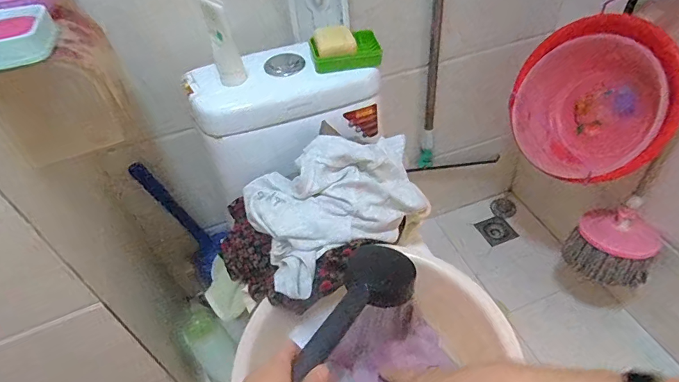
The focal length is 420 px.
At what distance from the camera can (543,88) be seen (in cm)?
96.2

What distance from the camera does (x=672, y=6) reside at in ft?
2.49

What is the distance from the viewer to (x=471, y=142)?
1191 millimetres

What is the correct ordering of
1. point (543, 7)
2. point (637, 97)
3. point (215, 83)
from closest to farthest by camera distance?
1. point (215, 83)
2. point (637, 97)
3. point (543, 7)

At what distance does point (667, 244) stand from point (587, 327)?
298 millimetres

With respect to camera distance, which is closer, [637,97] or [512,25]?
[637,97]

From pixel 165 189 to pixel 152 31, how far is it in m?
0.33

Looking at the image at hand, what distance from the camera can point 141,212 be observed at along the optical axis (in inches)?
38.33

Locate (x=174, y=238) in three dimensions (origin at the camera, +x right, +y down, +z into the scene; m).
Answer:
(-0.408, 0.118, 1.034)

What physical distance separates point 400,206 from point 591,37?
22.33 inches

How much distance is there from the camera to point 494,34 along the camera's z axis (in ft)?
3.35

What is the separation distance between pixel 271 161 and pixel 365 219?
7.78 inches

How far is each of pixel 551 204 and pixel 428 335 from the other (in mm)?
943

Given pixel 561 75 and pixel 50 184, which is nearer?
pixel 50 184

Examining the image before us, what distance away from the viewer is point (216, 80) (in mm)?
698

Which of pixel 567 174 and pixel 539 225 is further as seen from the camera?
pixel 539 225

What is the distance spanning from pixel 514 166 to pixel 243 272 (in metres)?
1.02

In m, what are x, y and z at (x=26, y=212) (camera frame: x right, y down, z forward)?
(-0.364, 0.025, 0.487)

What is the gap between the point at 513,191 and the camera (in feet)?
4.63

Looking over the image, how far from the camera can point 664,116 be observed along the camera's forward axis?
0.80m

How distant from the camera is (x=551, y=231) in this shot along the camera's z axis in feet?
4.53

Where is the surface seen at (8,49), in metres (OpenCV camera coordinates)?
(-0.349, -0.149, 0.440)

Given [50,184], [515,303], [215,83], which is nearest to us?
[50,184]
